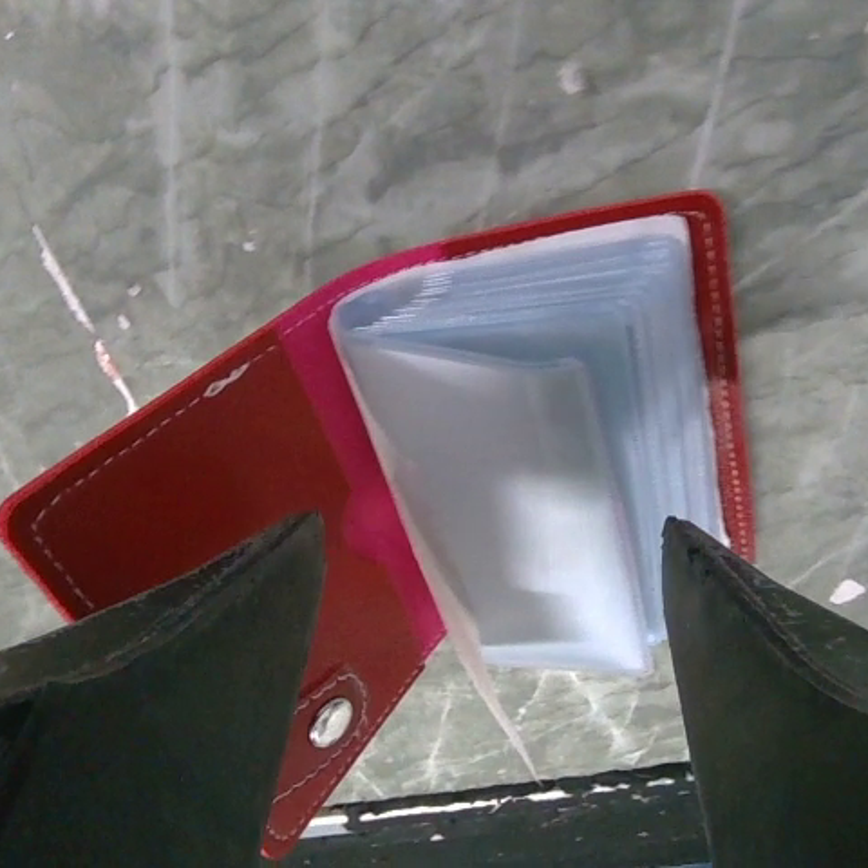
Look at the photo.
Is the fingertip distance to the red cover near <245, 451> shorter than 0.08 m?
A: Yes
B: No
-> A
